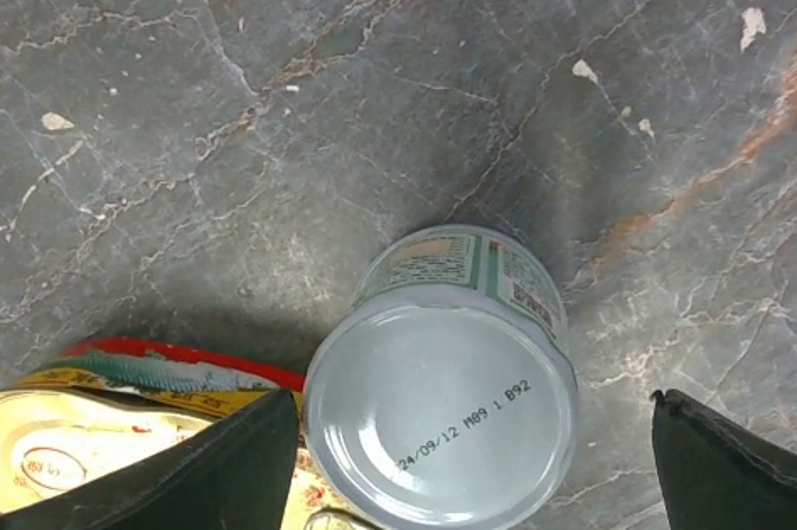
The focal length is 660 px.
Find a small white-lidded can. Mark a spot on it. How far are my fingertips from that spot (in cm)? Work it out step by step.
Where the fingertips would meet: at (472, 414), depth ≈ 14.9 cm
Small white-lidded can: at (440, 392), depth ≈ 15.0 cm
Forward = object depth − fingertip depth = 15.0 − 14.9 = 0.1 cm
Right of the fingertips ≈ -0.7 cm
Down from the fingertips ≈ -0.5 cm
Straight-line distance = √(forward² + right² + down²) = √(0.1² + (-0.7)² + (-0.5)²) = 0.9 cm
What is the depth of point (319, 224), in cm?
20.8
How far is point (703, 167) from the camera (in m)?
0.197
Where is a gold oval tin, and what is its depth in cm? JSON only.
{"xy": [32, 439], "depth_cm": 19.1}
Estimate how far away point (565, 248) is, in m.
0.208
